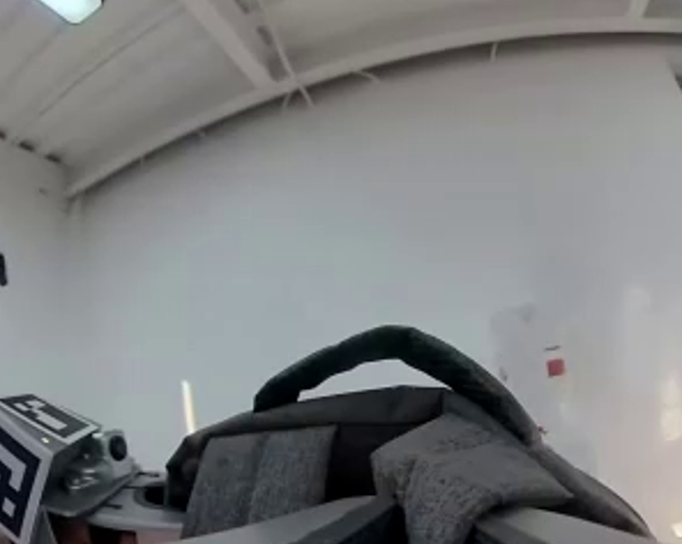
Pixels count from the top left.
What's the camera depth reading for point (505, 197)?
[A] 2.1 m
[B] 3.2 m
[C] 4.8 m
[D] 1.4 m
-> D
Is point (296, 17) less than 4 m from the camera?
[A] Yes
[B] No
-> A
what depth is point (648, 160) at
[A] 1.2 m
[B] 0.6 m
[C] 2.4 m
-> A
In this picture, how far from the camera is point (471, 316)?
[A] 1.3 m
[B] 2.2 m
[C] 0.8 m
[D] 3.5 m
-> A
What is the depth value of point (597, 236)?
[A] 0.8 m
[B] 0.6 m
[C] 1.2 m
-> C
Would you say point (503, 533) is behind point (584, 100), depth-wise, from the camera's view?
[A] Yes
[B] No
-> B
